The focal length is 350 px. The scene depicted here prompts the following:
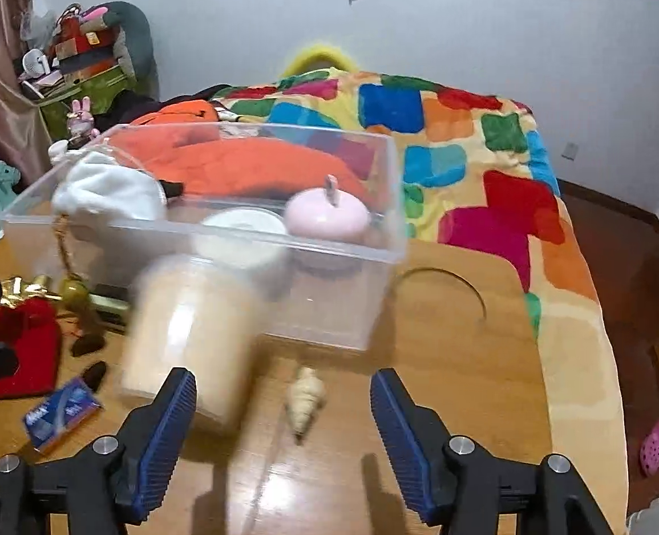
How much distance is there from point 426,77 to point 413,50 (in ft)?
0.461

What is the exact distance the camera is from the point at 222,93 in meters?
0.887

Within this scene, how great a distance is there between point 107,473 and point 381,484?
0.421 ft

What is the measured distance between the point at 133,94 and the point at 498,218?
3.977ft

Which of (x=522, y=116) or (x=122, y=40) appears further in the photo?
(x=122, y=40)

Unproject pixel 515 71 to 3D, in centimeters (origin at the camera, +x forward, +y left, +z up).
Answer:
(127.2, -88.5, 89.9)

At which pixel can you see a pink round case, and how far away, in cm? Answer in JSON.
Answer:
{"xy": [327, 215], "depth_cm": 22.6}

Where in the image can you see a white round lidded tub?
[244, 222]

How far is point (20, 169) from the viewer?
125.2 cm

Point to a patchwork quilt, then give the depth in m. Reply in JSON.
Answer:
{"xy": [458, 150], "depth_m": 0.616}

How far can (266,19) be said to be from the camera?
1308 millimetres

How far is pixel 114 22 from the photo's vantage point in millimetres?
1157

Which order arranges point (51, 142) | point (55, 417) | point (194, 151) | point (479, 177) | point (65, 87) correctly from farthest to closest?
point (51, 142) > point (65, 87) > point (479, 177) > point (194, 151) > point (55, 417)

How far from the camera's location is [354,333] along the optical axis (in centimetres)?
18.6

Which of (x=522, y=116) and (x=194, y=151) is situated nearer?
(x=194, y=151)

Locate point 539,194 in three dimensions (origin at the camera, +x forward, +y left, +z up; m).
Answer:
(0.524, -0.367, 0.128)

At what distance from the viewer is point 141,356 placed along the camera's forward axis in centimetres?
12.0

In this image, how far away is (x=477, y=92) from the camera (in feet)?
4.605

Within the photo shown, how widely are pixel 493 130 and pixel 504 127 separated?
2.4 cm

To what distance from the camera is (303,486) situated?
0.455ft
